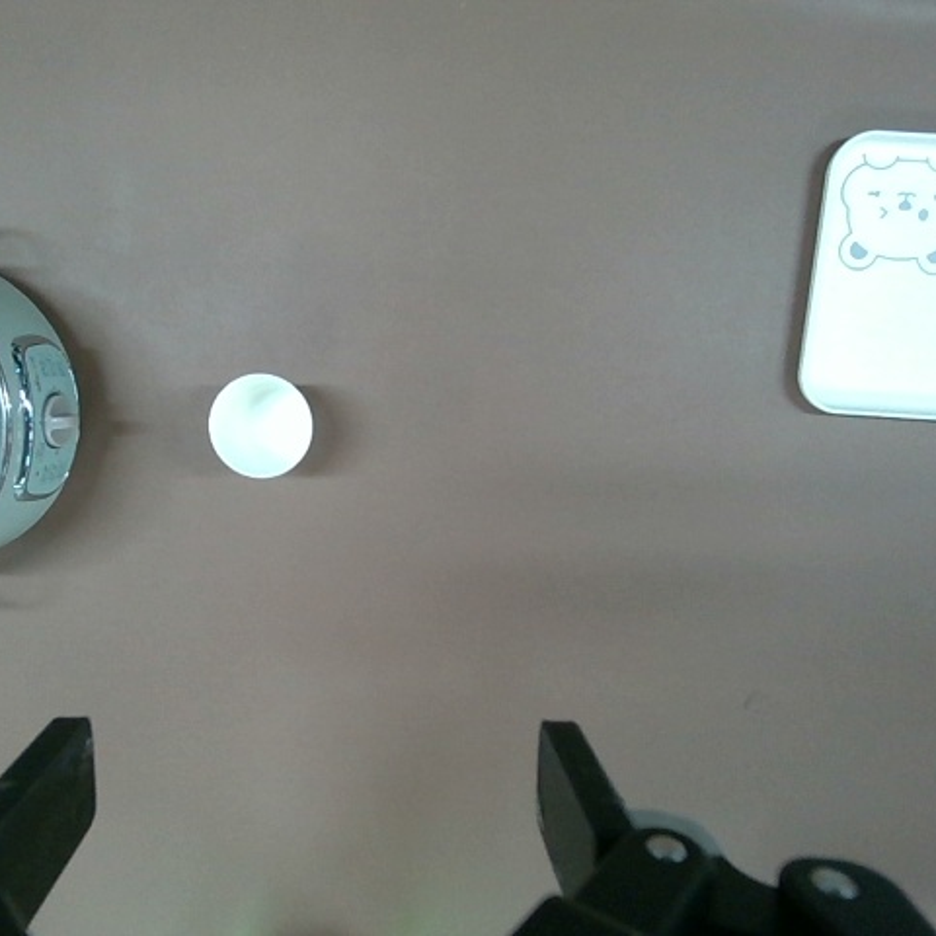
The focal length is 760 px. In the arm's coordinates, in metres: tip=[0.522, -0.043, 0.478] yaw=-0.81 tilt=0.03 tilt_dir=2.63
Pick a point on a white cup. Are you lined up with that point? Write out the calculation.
White cup: at (260, 414)
Going straight down, the gripper lands at: (368, 494)
Gap right in the image: about -0.077 m
Gap up in the image: about 0.070 m
Image right, in the arm's axes = (cos(yaw), sin(yaw)) = (cos(-0.81), sin(-0.81)) = (0.689, -0.724)
Image up, in the arm's axes = (-sin(yaw), cos(yaw)) = (0.724, 0.689)
Move = gap right * image right + gap up * image up = -0.077 * (0.689, -0.724) + 0.070 * (0.724, 0.689) = (-0.002, 0.104) m
Goal = tip + move = (0.522, -0.043) + (-0.002, 0.104) = (0.520, 0.061) m
Length of the move = sqrt((-0.002)^2 + 0.104^2) = 0.104 m
Lined up (within 0.02 m)? 0.104 >= 0.02, so no
